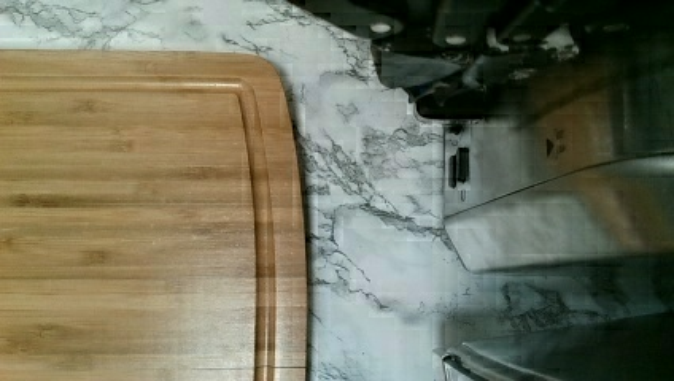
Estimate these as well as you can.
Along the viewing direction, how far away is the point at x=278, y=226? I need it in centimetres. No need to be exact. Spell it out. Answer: twenty-six centimetres
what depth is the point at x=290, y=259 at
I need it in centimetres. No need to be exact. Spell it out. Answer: twenty-five centimetres
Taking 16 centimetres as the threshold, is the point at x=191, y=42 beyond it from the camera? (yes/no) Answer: yes
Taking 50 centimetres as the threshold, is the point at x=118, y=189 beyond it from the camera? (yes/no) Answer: no
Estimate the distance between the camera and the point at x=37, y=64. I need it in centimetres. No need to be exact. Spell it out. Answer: twenty-seven centimetres
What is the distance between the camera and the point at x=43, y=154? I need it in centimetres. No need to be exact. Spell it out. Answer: twenty-six centimetres
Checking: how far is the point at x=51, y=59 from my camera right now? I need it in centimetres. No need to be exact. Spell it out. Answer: twenty-seven centimetres
